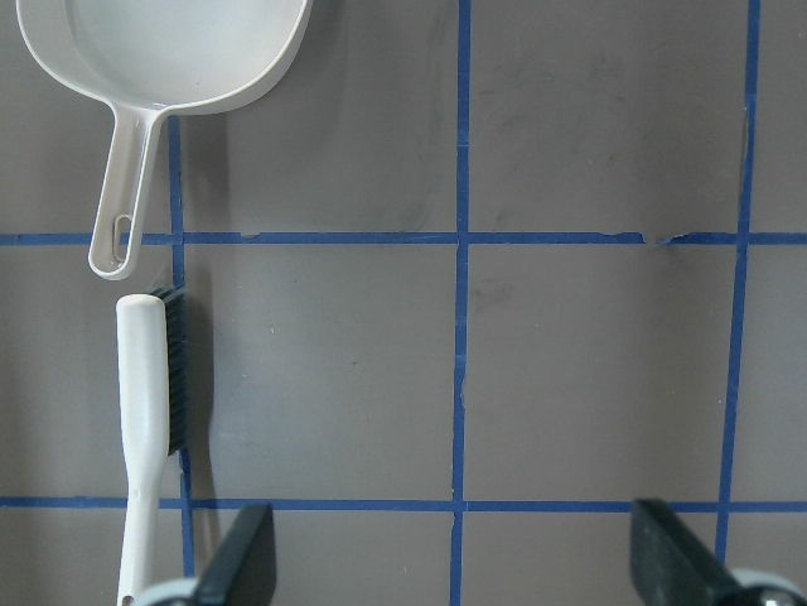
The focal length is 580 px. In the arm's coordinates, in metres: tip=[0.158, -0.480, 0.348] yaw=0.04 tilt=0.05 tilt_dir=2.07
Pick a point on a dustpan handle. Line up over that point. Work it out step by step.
Dustpan handle: pixel (127, 179)
Spot straight below the gripper: (430, 349)
Offset right in the picture: about -0.233 m
Offset up in the picture: about 0.141 m
Picture right, in the arm's axes = (cos(yaw), sin(yaw)) = (cos(0.04), sin(0.04)) = (0.999, 0.040)
Picture up, in the arm's axes = (-sin(yaw), cos(yaw)) = (-0.040, 0.999)
Move = offset right * picture right + offset up * picture up = -0.233 * (0.999, 0.040) + 0.141 * (-0.040, 0.999) = (-0.238, 0.132) m
New position = tip + move = (0.158, -0.480) + (-0.238, 0.132) = (-0.080, -0.348) m
Distance to move = sqrt((-0.238)^2 + 0.132^2) = 0.272 m
Lined up before the move (within 0.02 m)? 0.272 >= 0.02, so no
